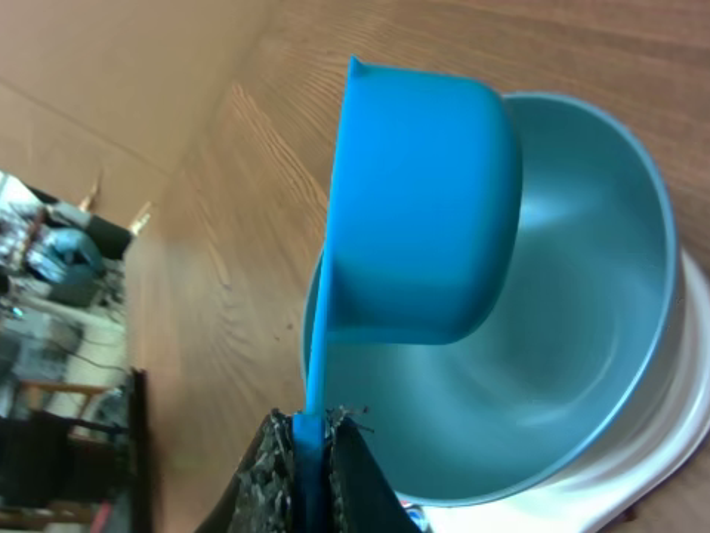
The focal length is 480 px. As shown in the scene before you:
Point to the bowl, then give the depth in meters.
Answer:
(577,369), 0.222 meters

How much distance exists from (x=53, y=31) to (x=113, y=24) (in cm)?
9.1

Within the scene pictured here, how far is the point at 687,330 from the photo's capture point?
0.188 metres

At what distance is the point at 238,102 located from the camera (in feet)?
2.619

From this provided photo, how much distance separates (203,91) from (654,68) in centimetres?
77.9

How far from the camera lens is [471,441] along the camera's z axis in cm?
22.9

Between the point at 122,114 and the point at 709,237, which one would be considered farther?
the point at 122,114

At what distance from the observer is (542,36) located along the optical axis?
0.352 meters

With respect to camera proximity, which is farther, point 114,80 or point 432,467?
point 114,80

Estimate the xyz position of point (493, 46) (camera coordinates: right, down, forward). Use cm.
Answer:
(10.9, -17.4, 38.6)

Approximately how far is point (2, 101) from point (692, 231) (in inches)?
37.35

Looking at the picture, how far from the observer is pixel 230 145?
0.747m

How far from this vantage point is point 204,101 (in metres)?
0.887

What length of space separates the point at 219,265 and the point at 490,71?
0.387 m

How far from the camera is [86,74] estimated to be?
0.781 m

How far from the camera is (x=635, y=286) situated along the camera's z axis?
0.206 meters

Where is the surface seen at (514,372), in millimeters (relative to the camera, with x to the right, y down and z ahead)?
(78, 52, 243)

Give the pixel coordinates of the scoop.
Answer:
(423, 208)

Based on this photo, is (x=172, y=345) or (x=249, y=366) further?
(x=172, y=345)
